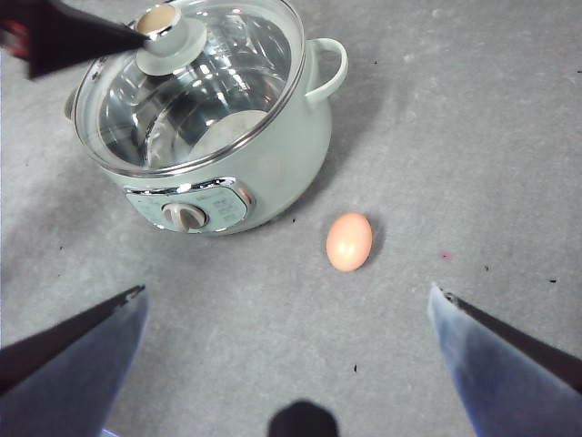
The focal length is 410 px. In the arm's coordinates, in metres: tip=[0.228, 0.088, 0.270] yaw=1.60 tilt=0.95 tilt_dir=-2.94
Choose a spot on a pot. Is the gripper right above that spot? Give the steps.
Pot: pixel (206, 122)
Spot straight below the gripper: (366, 406)
Gap right in the picture ~ -0.163 m
Gap up in the picture ~ 0.314 m
Picture right, in the arm's axes = (cos(yaw), sin(yaw)) = (cos(1.60), sin(1.60)) = (-0.029, 1.000)
Picture up, in the arm's axes = (-sin(yaw), cos(yaw)) = (-1.000, -0.029)
Move = gap right * picture right + gap up * picture up = -0.163 * (-0.029, 1.000) + 0.314 * (-1.000, -0.029) = (-0.309, -0.172) m
New position = tip + move = (0.228, 0.088) + (-0.309, -0.172) = (-0.081, -0.084) m
Distance to move = sqrt((-0.309)**2 + (-0.172)**2) = 0.354 m
Lined up (within 0.02 m)? 0.354 >= 0.02, so no
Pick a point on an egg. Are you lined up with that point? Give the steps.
Egg: pixel (348, 246)
Spot straight below the gripper: (366, 406)
Gap right in the picture ~ -0.002 m
Gap up in the picture ~ 0.129 m
Picture right, in the arm's axes = (cos(yaw), sin(yaw)) = (cos(1.60), sin(1.60)) = (-0.029, 1.000)
Picture up, in the arm's axes = (-sin(yaw), cos(yaw)) = (-1.000, -0.029)
Move = gap right * picture right + gap up * picture up = -0.002 * (-0.029, 1.000) + 0.129 * (-1.000, -0.029) = (-0.129, -0.006) m
New position = tip + move = (0.228, 0.088) + (-0.129, -0.006) = (0.099, 0.082) m
Distance to move = sqrt((-0.129)**2 + (-0.006)**2) = 0.129 m
Lined up (within 0.02 m)? 0.129 >= 0.02, so no
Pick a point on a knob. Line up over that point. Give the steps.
Knob: pixel (185, 216)
Spot straight below the gripper: (366, 406)
Gap right in the picture ~ -0.143 m
Gap up in the picture ~ 0.148 m
Picture right, in the arm's axes = (cos(yaw), sin(yaw)) = (cos(1.60), sin(1.60)) = (-0.029, 1.000)
Picture up, in the arm's axes = (-sin(yaw), cos(yaw)) = (-1.000, -0.029)
Move = gap right * picture right + gap up * picture up = -0.143 * (-0.029, 1.000) + 0.148 * (-1.000, -0.029) = (-0.144, -0.147) m
New position = tip + move = (0.228, 0.088) + (-0.144, -0.147) = (0.084, -0.059) m
Distance to move = sqrt((-0.144)**2 + (-0.147)**2) = 0.206 m
Lined up to begin with (within 0.02 m)? 0.206 >= 0.02, so no
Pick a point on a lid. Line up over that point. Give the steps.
Lid: pixel (165, 108)
Spot straight below the gripper: (366, 406)
Gap right in the picture ~ -0.197 m
Gap up in the picture ~ 0.307 m
Picture right, in the arm's axes = (cos(yaw), sin(yaw)) = (cos(1.60), sin(1.60)) = (-0.029, 1.000)
Picture up, in the arm's axes = (-sin(yaw), cos(yaw)) = (-1.000, -0.029)
Move = gap right * picture right + gap up * picture up = -0.197 * (-0.029, 1.000) + 0.307 * (-1.000, -0.029) = (-0.301, -0.206) m
New position = tip + move = (0.228, 0.088) + (-0.301, -0.206) = (-0.073, -0.118) m
Distance to move = sqrt((-0.301)**2 + (-0.206)**2) = 0.365 m
Lined up to begin with (within 0.02 m)? 0.365 >= 0.02, so no
